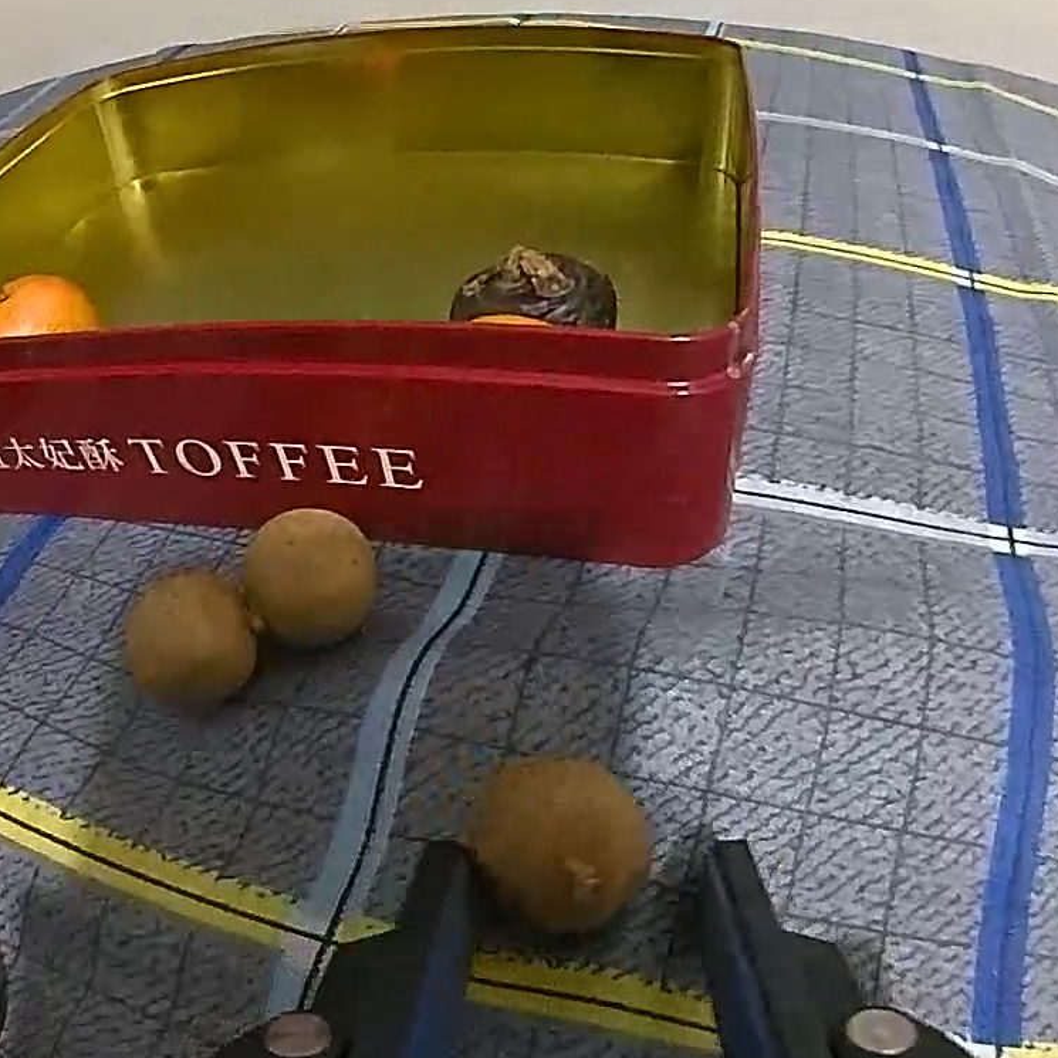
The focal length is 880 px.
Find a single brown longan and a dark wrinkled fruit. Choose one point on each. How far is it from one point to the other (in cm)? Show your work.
Single brown longan: at (561, 842), depth ≈ 11.4 cm
Dark wrinkled fruit: at (536, 291), depth ≈ 17.5 cm
Gap across the image ≈ 10.2 cm
Depth gap = 17.5 − 11.4 = 6.1 cm
Total distance = √(gap across the image² + depth gap²) = √(10.2² + 6.1²) = 11.9 cm
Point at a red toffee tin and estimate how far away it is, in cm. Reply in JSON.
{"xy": [306, 452], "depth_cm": 15.1}
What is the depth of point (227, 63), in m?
0.24
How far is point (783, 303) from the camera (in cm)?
21.7
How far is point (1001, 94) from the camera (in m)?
0.34
